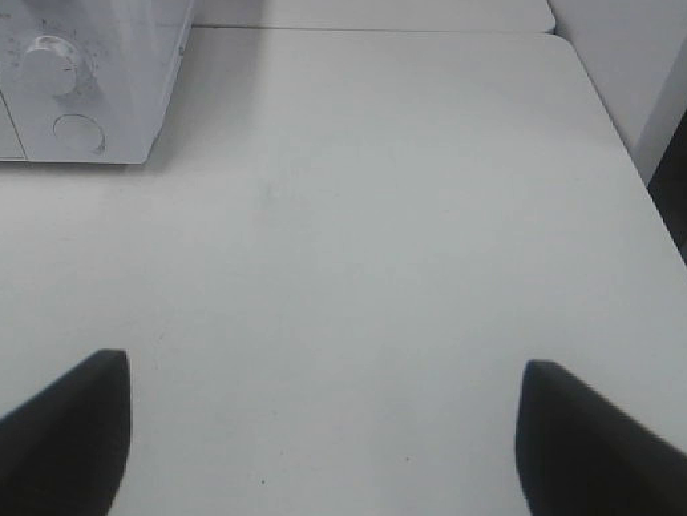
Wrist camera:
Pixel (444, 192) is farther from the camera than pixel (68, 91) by 3.0 in.
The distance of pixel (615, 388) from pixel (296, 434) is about 7.7 in.
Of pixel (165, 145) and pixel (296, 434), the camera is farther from pixel (165, 145).
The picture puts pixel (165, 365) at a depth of 16.2 in.
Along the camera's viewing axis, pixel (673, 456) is 3.6 in out.
